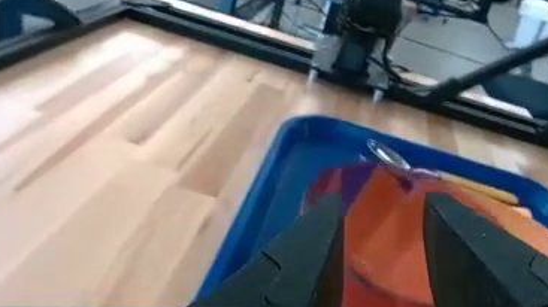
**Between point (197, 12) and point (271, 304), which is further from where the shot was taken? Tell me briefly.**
For point (271, 304) versus point (197, 12), the deeper object is point (197, 12).

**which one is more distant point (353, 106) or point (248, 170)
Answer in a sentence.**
Between point (353, 106) and point (248, 170), the object deeper in the scene is point (353, 106).

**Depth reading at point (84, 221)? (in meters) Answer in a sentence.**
The estimated depth of point (84, 221) from the camera is 0.395 m.

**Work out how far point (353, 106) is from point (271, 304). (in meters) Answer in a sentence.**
A straight line from point (353, 106) to point (271, 304) would be 0.665 m long.

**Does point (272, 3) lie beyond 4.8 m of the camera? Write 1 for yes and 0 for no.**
0

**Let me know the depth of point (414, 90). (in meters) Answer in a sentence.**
Seen from the camera, point (414, 90) lies at a depth of 0.764 m.

